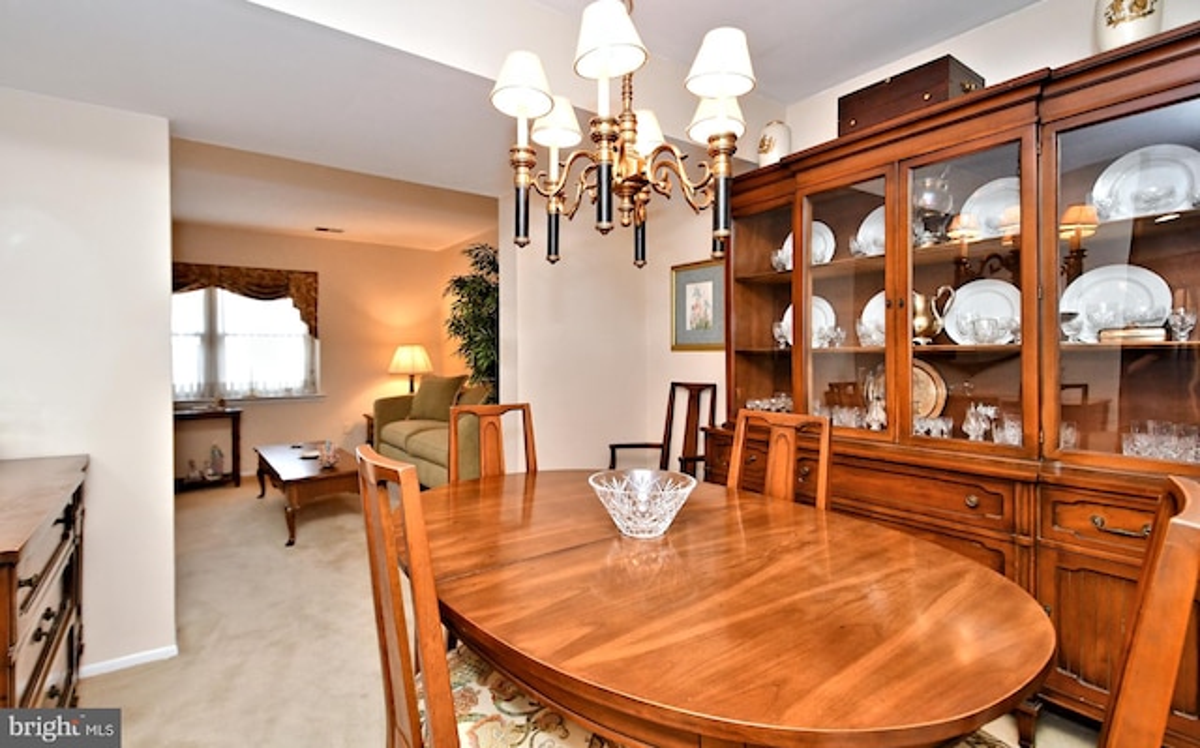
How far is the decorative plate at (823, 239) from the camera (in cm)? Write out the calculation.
Edge pixels: (823, 221), (823, 264)
True span ≈ 18.5 cm
Span in the image = 264 - 221 = 43 px
Focal length ≈ 570 px
Distance = focal length × true span / span in the image = 570 × 18.5 / 43 = 245.2 cm
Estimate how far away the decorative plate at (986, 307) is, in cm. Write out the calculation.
Edge pixels: (943, 318), (1020, 318)
True span ≈ 27.9 cm
Span in the image = 1020 - 943 = 77 px
Distance = focal length × true span / span in the image = 570 × 27.9 / 77 = 206.5 cm
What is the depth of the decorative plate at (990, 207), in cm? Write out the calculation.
Edge pixels: (991, 180), (990, 238)
True span ≈ 20.1 cm
Span in the image = √((991 - 990)² + (238 - 180)²) = 58 px
Distance = focal length × true span / span in the image = 570 × 20.1 / 58 = 197.5 cm
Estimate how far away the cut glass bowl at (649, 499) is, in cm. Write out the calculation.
Edge pixels: (588, 483), (697, 483)
True span ≈ 25.9 cm
Span in the image = 697 - 588 = 109 px
Distance = focal length × true span / span in the image = 570 × 25.9 / 109 = 135.4 cm
